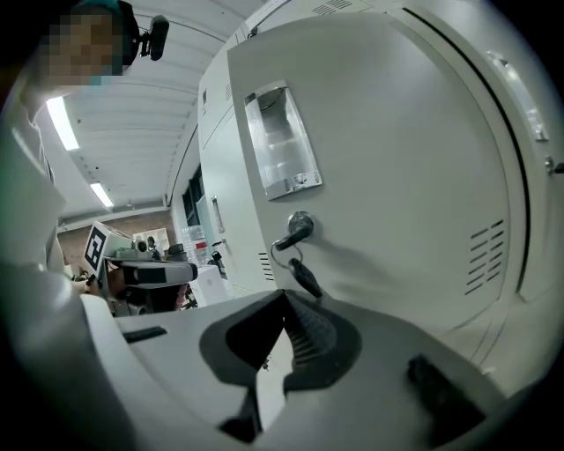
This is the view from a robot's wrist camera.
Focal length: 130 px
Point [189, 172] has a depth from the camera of 2.49 m.
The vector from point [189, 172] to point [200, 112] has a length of 2.84 m.
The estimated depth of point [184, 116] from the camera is 1.40 m.
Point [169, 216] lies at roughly 3.59 m from the camera.
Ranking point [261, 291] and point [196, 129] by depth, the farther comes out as point [196, 129].
